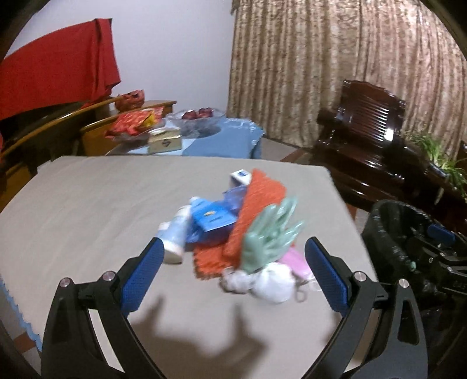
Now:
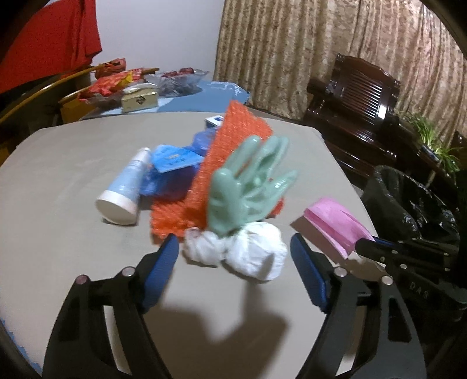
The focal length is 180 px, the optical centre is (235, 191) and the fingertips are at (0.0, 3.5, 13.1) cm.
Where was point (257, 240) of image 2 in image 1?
[274, 276]
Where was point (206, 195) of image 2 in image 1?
[239, 246]
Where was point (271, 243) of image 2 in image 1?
[283, 278]
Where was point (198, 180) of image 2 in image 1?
[233, 236]
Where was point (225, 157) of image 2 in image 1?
[252, 218]
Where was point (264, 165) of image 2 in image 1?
[279, 222]
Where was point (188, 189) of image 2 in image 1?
[226, 242]
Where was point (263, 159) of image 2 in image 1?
[278, 219]
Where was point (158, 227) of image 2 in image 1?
[202, 267]
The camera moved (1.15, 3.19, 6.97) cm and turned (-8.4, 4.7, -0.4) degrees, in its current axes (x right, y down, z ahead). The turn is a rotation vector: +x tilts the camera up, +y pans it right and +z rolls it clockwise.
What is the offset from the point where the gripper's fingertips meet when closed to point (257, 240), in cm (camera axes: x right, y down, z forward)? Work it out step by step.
Match in image 1: (274, 276)
Lens distortion: too large to triangulate
Estimated depth ≈ 14.4 cm
Right of the camera = (x - centre x) * depth / focal length = (257 - 235) * 14.4 / 180 = 1.8 cm
Down from the camera = (y - centre y) * depth / focal length = (240 - 191) * 14.4 / 180 = 3.9 cm
Offset = (right, down, depth) - fingertips = (1.8, 3.9, 14.4) - (0.0, 3.5, 13.1) = (1.8, 0.4, 1.3) cm
Would the fingertips close on that exact spot? maybe
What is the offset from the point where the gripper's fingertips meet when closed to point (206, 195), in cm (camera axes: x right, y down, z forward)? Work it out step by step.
Match in image 1: (239, 246)
Lens distortion: too large to triangulate
Estimated depth ≈ 15.2 cm
Right of the camera = (x - centre x) * depth / focal length = (206 - 235) * 15.2 / 180 = -2.4 cm
Down from the camera = (y - centre y) * depth / focal length = (195 - 191) * 15.2 / 180 = 0.3 cm
Offset = (right, down, depth) - fingertips = (-2.4, 0.3, 15.2) - (0.0, 3.5, 13.1) = (-2.4, -3.2, 2.1) cm
Would the fingertips close on that exact spot? no
